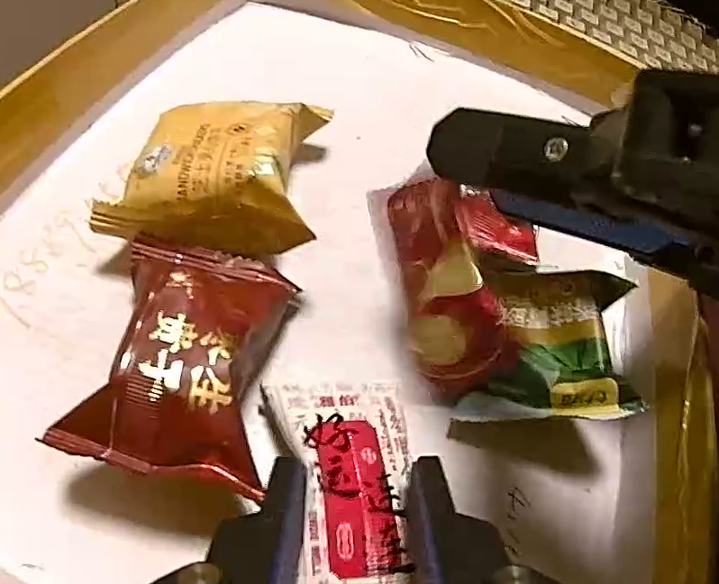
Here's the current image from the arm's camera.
So how far away from us is the blurred red-and-white packet near (450, 293) in this picture?
1. 14.8cm 2. 21.4cm 3. 7.2cm 4. 10.3cm
-> 1.
Tell me the distance from the viewpoint to the surface at (697, 408).
1. 12.7cm 2. 20.1cm
-> 1.
What's the distance from my viewpoint to the white sachet near (355, 518)?
1. 18.0cm 2. 11.7cm 3. 27.6cm
-> 2.
